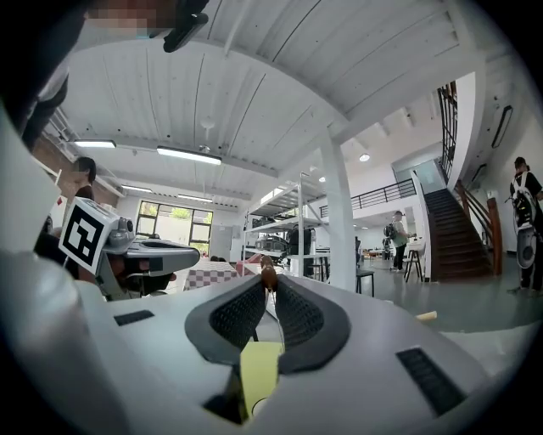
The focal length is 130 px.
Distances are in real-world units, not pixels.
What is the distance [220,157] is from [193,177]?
1775 millimetres

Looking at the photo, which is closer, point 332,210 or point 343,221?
point 343,221

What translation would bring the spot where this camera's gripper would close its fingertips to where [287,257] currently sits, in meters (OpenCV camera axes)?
(0.173, 0.436, 1.300)

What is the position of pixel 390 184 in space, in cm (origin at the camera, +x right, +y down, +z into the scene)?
(555.3, -140.8, 468.6)

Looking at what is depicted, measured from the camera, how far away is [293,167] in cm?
242.4

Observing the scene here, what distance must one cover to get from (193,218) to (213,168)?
3.102 meters

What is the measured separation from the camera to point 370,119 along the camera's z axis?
114.7 centimetres

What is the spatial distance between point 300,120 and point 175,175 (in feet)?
11.560

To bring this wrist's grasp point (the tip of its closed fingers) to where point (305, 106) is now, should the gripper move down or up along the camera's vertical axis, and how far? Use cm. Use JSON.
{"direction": "up", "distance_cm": 150.7}

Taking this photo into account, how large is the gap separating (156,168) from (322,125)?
402.6 centimetres

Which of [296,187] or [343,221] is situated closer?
[343,221]

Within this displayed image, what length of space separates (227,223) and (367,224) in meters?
7.039

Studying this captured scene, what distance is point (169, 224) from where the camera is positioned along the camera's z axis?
4.497 m

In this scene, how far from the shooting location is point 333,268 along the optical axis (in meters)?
1.369

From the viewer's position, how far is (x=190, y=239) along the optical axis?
4801 mm

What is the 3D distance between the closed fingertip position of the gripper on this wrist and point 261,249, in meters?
2.241

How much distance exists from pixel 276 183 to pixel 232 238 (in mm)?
3266

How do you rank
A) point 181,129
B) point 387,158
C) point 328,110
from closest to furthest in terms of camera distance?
point 328,110
point 181,129
point 387,158

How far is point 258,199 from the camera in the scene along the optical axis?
412.9cm

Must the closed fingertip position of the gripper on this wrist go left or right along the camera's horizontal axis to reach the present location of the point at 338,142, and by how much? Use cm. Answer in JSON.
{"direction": "right", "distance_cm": 100.7}

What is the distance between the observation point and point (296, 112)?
4.938ft

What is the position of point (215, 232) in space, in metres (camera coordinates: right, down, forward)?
(-2.356, 0.733, 5.048)

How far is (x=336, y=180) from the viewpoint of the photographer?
58.54 inches

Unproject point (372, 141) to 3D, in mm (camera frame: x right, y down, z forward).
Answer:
(4352, -3180, 4273)

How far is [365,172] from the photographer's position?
5.849 metres

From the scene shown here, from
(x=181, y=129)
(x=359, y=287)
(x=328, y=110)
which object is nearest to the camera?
(x=328, y=110)
